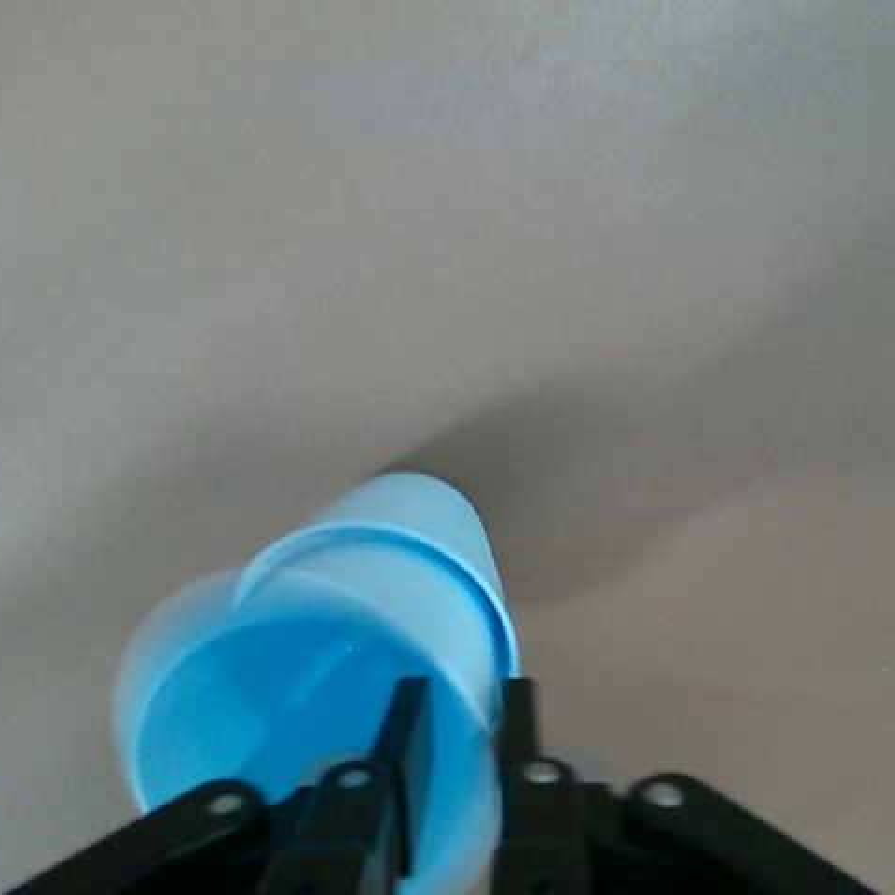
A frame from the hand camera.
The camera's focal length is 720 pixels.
Question: Tell me whether the sky-blue cup seen at (314, 700) sits left of the fingers. Answer yes or no.
Answer: Yes

Question: Exercise: find the lateral displacement from the fingertips to the paler outer cup seen at (426, 541).
Answer: 1.1 centimeters left

Question: How far forward of the tool tip is the sky-blue cup seen at (314, 700), along the tool axis?
Answer: 1.5 centimeters

Question: How much more forward travel do the fingers need to be level with the paler outer cup seen at (426, 541)?
Answer: 1.8 centimeters

